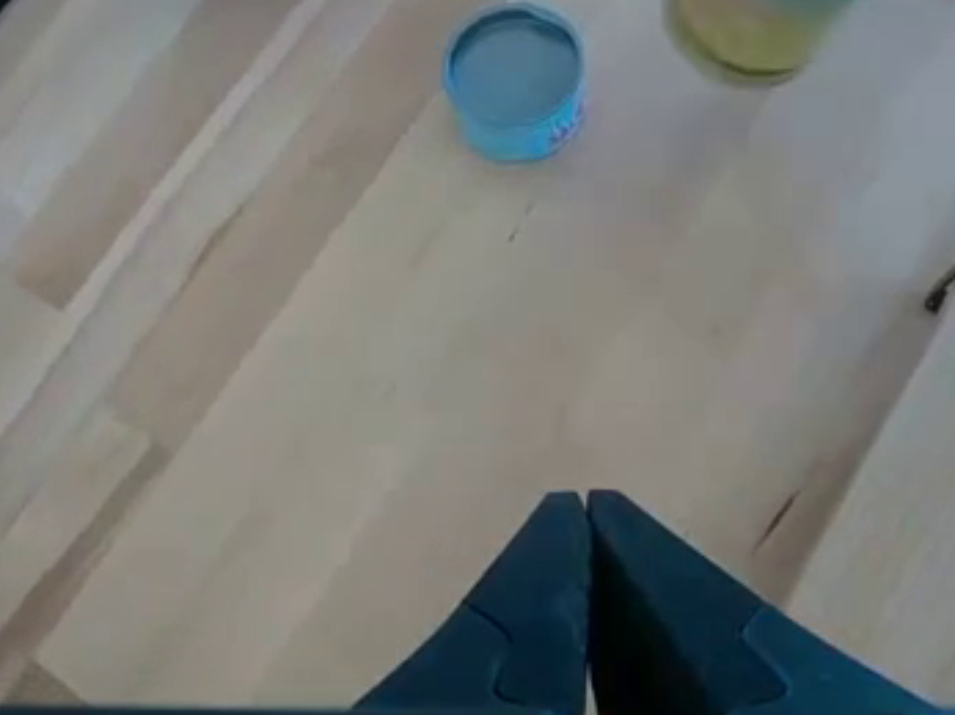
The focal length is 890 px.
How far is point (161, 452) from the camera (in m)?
0.41
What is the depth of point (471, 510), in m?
0.39
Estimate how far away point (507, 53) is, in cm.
41.2
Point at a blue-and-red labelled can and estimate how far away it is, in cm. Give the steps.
Location: (513, 67)
Endpoints: (513, 4), (513, 160)
Span in pixels = 160 - 4 = 156 px
Real span ≈ 7.2 cm
Depth = focal length × real span / span in pixels = 890 × 7.2 / 156 = 41.1 cm
